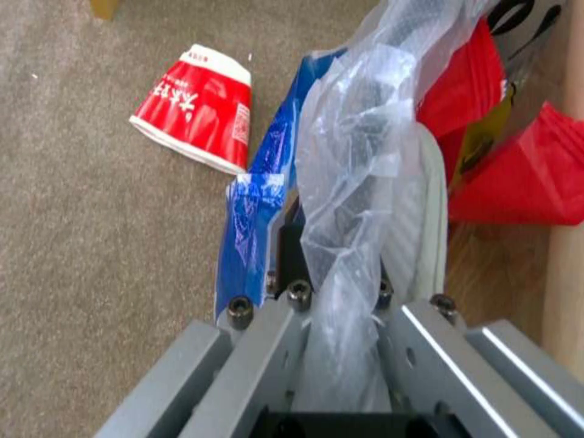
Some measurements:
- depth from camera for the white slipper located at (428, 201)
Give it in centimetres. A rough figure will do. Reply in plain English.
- The distance from the camera to the white slipper located at (428, 201) is 11 cm.
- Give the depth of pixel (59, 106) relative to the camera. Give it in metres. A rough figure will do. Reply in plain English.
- Pixel (59, 106) lies at roughly 0.39 m from the camera.
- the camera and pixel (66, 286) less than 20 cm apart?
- No.
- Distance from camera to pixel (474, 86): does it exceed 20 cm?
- No.
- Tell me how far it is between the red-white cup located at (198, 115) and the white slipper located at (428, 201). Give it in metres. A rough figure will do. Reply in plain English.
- The red-white cup located at (198, 115) and the white slipper located at (428, 201) are 0.34 m apart.
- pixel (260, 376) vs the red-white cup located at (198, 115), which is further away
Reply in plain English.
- Of pixel (260, 376) and the red-white cup located at (198, 115), the one with the larger depth is the red-white cup located at (198, 115).
